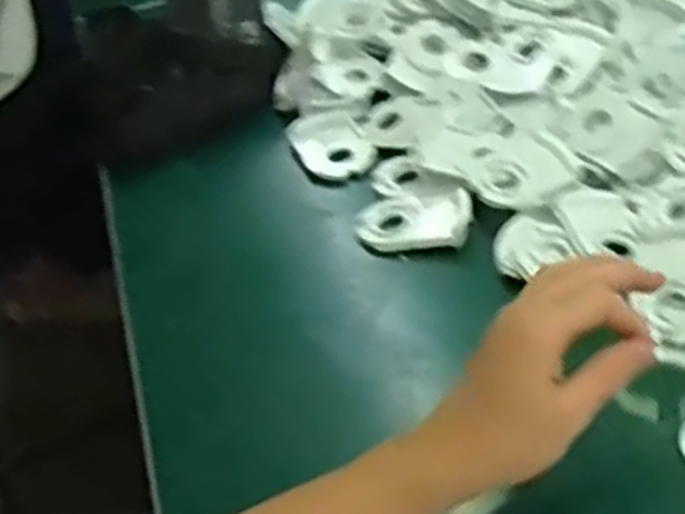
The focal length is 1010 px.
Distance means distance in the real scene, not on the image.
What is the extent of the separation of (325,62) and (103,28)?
27.2 cm

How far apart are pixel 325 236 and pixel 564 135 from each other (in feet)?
0.690

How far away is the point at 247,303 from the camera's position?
0.745 m

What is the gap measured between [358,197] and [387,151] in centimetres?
5.1

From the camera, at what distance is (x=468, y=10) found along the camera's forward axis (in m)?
0.928

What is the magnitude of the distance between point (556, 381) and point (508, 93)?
0.432m

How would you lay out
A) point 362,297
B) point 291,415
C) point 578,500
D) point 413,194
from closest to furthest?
point 578,500, point 291,415, point 362,297, point 413,194

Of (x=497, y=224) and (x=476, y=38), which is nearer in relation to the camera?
(x=497, y=224)

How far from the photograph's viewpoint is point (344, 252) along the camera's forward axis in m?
0.771

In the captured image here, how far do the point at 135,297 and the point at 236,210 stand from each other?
0.124 meters

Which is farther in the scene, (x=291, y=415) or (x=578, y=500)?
(x=291, y=415)

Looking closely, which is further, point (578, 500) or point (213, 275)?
point (213, 275)

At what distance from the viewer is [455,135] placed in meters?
0.818

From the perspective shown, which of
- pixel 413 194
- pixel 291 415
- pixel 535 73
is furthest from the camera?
pixel 535 73

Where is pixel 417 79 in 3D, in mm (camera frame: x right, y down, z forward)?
(68, -161, 910)

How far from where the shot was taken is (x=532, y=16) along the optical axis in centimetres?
92.5

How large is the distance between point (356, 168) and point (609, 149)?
0.206m

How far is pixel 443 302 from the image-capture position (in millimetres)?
687

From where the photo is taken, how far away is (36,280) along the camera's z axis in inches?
72.78

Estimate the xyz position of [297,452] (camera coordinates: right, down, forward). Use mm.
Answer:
(-28, 122, 636)

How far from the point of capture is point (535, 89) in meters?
0.885

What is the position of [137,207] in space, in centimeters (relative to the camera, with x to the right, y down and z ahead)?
(-17.5, -4.3, 85.9)

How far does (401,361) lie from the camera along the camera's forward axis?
668mm
